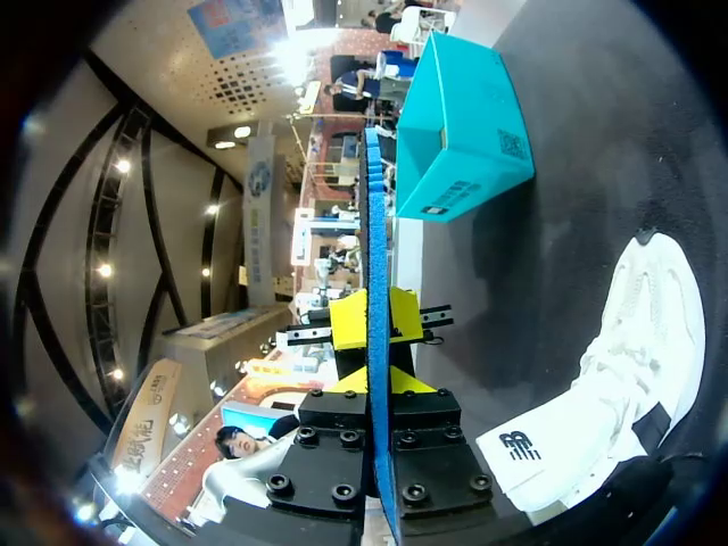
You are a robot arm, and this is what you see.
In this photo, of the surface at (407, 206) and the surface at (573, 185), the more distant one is the surface at (407, 206).
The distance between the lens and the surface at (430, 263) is 75.1 cm.
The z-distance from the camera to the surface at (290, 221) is 650.0 cm.
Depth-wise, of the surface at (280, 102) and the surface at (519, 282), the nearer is the surface at (519, 282).
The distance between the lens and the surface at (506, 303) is 34.8 cm.
